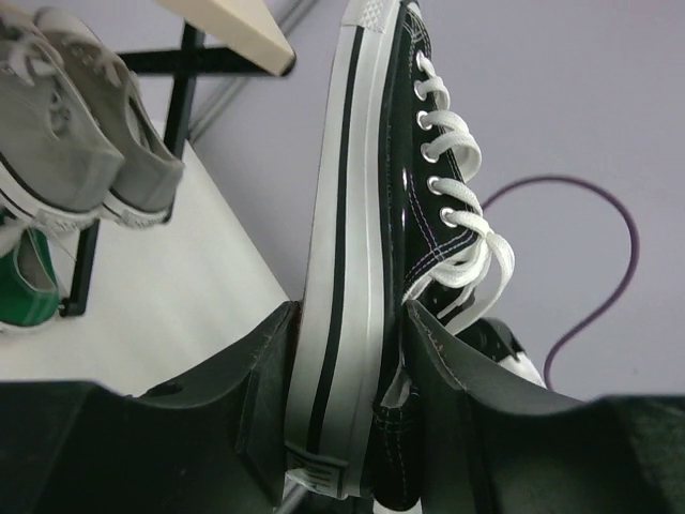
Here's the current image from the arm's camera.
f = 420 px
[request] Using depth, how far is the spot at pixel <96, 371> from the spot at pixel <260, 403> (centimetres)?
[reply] 53.0 centimeters.
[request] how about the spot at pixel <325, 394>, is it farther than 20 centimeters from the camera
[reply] No.
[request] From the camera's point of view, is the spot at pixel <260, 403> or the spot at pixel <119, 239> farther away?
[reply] The spot at pixel <119, 239>.
